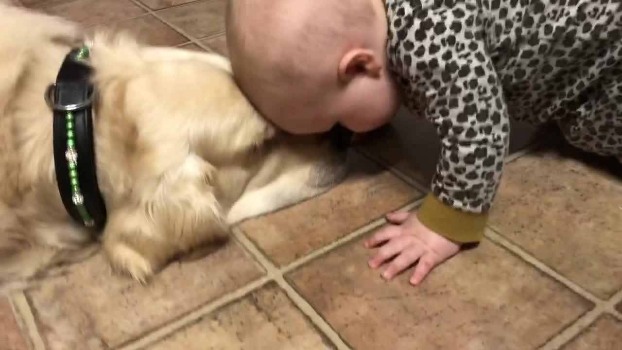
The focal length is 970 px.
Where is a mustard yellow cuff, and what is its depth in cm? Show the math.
Pixel: (451, 221)
Edges: (419, 208), (483, 233)
Size in the image = √((483 − 419)² + (233 − 208)²) = 69 px
Actual size ≈ 6.8 cm
Depth = focal length × actual size ÷ size in the image = 970 × 6.8 ÷ 69 = 95.6 cm
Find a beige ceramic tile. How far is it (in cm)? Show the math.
Pixel: (439, 303)
Edges: (287, 278), (588, 307)
Size in the image = √((588 − 287)² + (307 − 278)²) = 302 px
Actual size ≈ 28.4 cm
Depth = focal length × actual size ÷ size in the image = 970 × 28.4 ÷ 302 = 91.2 cm
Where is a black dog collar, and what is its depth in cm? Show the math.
Pixel: (77, 141)
Edges: (71, 50), (85, 225)
Size in the image = √((85 − 71)² + (225 − 50)²) = 176 px
Actual size ≈ 16.4 cm
Depth = focal length × actual size ÷ size in the image = 970 × 16.4 ÷ 176 = 90.4 cm
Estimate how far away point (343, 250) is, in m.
0.982
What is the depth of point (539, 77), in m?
1.009
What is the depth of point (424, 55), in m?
0.922
